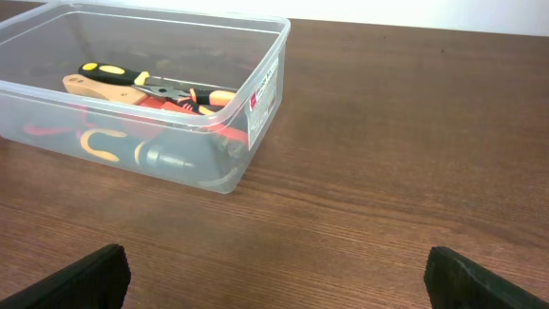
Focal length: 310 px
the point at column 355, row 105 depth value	0.380 m
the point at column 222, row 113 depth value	0.223 m
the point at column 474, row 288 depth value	0.073 m
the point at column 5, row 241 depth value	0.263 m
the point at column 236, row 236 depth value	0.259 m
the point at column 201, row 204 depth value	0.282 m
